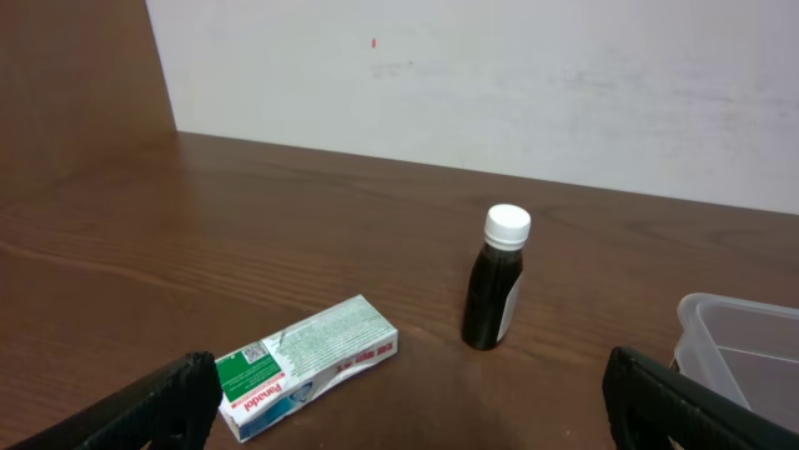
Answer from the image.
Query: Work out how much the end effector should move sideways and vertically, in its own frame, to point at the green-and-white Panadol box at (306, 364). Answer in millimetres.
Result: It's 62 millimetres to the left and 123 millimetres down.
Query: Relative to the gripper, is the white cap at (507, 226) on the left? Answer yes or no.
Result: No
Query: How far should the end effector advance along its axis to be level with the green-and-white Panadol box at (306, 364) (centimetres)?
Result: That'd be 12.5 centimetres.
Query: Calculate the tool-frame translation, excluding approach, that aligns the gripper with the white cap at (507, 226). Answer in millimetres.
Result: The alignment correction needed for the white cap at (507, 226) in the tool frame is 69 millimetres to the right and 46 millimetres down.
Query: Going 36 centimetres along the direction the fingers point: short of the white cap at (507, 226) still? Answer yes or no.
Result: No
